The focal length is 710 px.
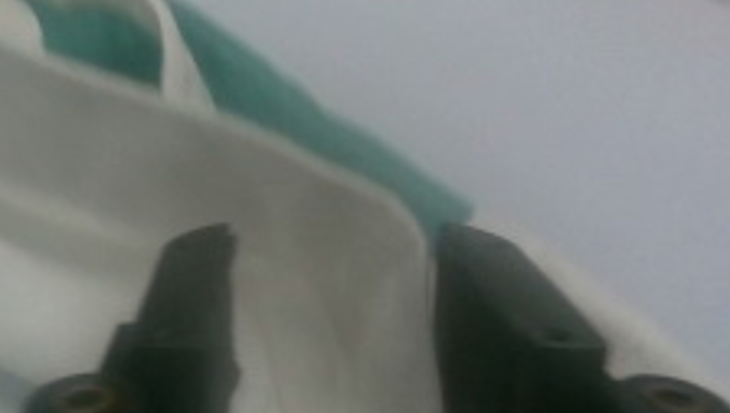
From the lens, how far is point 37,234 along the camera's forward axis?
5.54 inches

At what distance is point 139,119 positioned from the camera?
0.426 ft

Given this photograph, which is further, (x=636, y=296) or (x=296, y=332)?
(x=636, y=296)

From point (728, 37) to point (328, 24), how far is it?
14.1 cm

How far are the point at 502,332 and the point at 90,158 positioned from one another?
0.298 ft

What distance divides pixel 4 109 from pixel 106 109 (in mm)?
21

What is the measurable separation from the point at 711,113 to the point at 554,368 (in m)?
0.202

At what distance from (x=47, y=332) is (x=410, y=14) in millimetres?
178

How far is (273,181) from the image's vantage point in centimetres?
12.5

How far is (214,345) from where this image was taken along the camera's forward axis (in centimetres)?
7.4

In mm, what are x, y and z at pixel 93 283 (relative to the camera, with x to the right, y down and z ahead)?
(-56, 16, 141)

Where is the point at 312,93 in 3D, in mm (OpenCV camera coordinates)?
(-18, -37, 236)

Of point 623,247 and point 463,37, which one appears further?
point 463,37

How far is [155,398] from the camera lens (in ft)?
0.229

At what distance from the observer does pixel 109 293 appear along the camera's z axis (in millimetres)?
141

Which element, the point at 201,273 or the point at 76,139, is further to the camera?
the point at 76,139

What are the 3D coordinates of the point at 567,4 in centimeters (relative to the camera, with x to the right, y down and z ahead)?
(7.3, -7.3, 27.6)

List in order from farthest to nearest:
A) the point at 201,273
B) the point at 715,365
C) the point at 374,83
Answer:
the point at 374,83 → the point at 715,365 → the point at 201,273

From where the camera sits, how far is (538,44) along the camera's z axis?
0.261 m

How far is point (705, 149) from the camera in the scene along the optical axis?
0.237 m

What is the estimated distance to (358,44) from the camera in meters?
0.253

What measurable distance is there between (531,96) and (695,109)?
52mm

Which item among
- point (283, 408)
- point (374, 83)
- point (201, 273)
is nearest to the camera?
point (201, 273)
